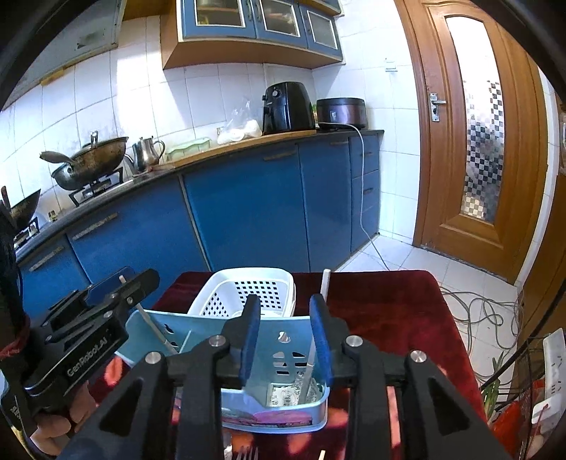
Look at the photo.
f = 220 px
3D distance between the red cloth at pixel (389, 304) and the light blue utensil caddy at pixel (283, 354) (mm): 219
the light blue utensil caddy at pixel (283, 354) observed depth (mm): 181
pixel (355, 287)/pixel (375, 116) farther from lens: pixel (375, 116)
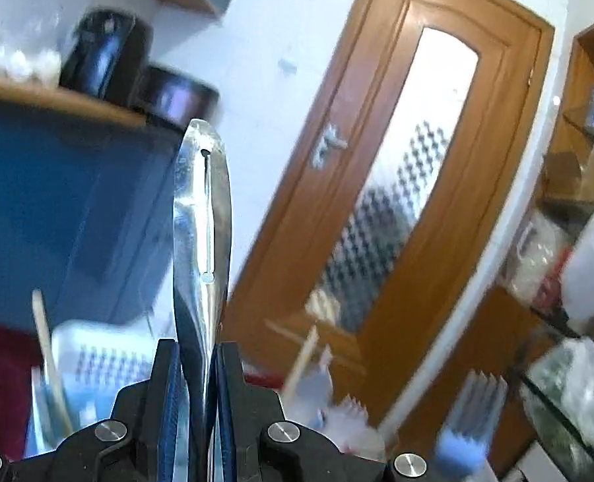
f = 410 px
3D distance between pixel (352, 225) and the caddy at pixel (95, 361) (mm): 1348
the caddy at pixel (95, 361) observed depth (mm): 327
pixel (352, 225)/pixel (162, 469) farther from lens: pixel (352, 225)
